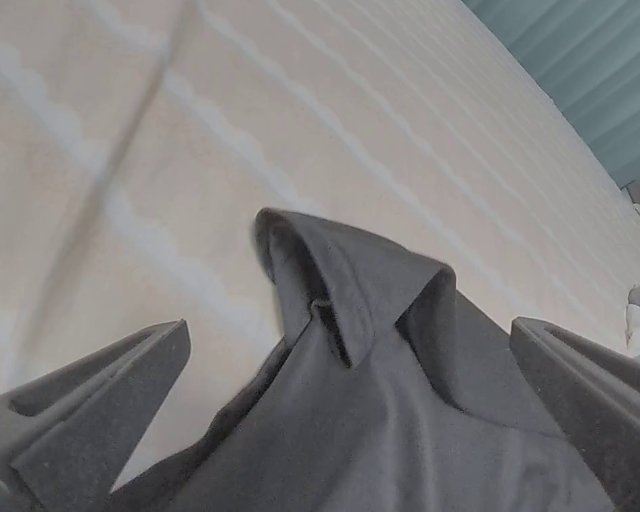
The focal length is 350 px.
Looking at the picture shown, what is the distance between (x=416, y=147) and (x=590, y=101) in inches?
54.80

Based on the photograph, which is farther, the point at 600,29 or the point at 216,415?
the point at 600,29

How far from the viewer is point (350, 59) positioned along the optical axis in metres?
0.296

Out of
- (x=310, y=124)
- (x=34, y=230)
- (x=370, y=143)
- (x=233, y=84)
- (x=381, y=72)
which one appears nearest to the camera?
(x=34, y=230)

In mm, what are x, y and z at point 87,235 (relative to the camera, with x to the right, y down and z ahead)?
(-98, -4, 136)

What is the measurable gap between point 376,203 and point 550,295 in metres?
0.246

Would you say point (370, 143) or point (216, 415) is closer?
point (216, 415)

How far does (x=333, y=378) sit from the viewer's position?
0.167 metres

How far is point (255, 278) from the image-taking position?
0.573 ft

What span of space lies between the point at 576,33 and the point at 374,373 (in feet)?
4.871

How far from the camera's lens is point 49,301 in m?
0.121

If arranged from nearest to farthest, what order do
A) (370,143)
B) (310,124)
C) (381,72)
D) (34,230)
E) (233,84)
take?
(34,230)
(233,84)
(310,124)
(370,143)
(381,72)

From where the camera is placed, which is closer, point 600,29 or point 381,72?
point 381,72

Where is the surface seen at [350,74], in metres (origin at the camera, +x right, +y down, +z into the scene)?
(0.026, -0.161, 0.285)

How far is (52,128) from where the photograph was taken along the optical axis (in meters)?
0.135

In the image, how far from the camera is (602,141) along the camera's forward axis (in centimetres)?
119.7

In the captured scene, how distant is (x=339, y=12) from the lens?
0.326 m

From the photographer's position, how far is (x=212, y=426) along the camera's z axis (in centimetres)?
14.1

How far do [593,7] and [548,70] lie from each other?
12.42 inches

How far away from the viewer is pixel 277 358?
0.543 ft

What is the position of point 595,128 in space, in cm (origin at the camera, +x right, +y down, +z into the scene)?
(119.3, -48.1, 117.0)

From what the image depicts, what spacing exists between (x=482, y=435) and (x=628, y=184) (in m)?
1.793

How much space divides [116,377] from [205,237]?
0.100m
